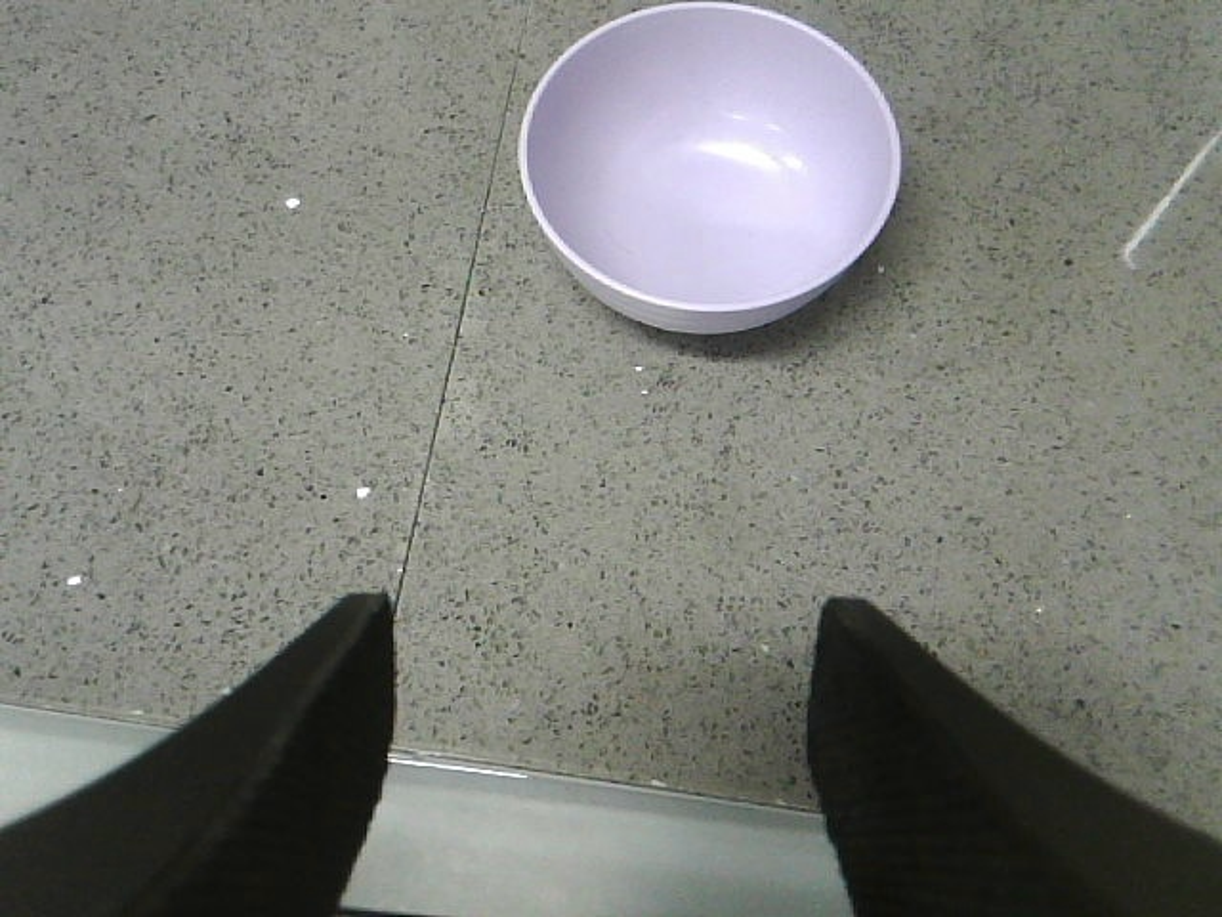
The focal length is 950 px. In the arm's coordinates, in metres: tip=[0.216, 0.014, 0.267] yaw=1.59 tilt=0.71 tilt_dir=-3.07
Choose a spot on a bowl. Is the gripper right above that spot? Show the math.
Bowl: pixel (711, 148)
Where the gripper would land: (623, 726)
Error right in the picture ≈ 0.032 m
Error up in the picture ≈ 0.222 m
Picture right, in the arm's axes = (cos(yaw), sin(yaw)) = (cos(1.59), sin(1.59)) = (-0.019, 1.000)
Picture up, in the arm's axes = (-sin(yaw), cos(yaw)) = (-1.000, -0.019)
Move = error right × picture right + error up × picture up = 0.032 × (-0.019, 1.000) + 0.222 × (-1.000, -0.019) = (-0.223, 0.028) m
New position = tip + move = (0.216, 0.014) + (-0.223, 0.028) = (-0.007, 0.042) m
Distance to move = √((-0.223)² + 0.028²) = 0.225 m
Lined up (within 0.02 m)? 0.225 ≥ 0.02, so no
